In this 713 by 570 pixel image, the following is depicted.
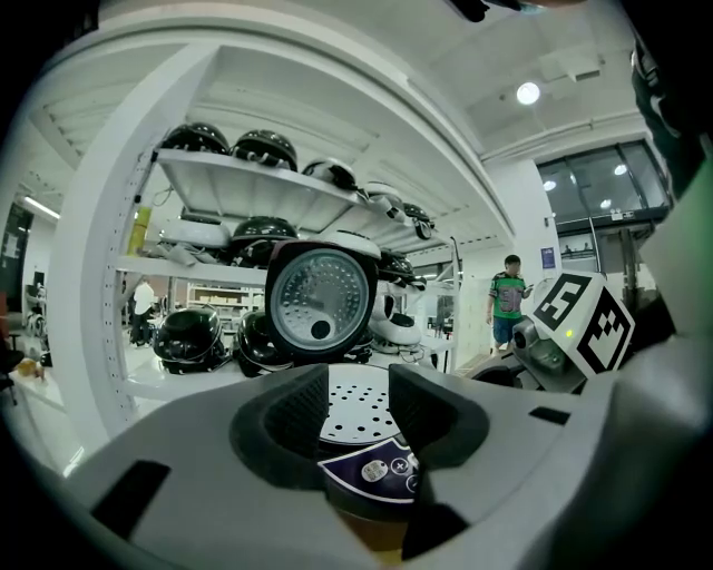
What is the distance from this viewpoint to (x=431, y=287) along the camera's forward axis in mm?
1066

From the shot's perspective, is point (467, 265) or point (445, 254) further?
point (445, 254)

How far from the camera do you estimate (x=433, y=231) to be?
1.123 metres

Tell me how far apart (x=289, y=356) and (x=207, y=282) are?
1.318 ft

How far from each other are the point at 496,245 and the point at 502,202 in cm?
155.2

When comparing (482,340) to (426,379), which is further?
(482,340)

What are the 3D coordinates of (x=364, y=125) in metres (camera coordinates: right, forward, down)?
(0.057, 1.196, -1.425)

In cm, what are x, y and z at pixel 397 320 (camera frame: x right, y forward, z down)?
(24.8, 105.2, 24.5)

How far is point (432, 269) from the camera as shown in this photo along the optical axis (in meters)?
5.159

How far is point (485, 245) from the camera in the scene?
357.6 centimetres

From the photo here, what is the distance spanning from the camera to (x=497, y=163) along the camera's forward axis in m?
2.835

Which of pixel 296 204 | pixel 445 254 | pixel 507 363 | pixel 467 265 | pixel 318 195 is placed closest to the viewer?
pixel 507 363

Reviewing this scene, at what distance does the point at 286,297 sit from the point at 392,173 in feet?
7.095

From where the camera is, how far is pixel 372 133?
50.58 inches

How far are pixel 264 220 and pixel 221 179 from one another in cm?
32.1

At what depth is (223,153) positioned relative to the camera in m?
0.496

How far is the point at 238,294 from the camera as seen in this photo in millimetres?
4339

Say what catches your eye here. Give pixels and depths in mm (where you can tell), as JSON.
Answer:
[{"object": "lid", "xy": [319, 300], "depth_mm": 366}, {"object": "holey tray", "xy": [360, 402]}, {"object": "shelf", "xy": [257, 184], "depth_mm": 626}]
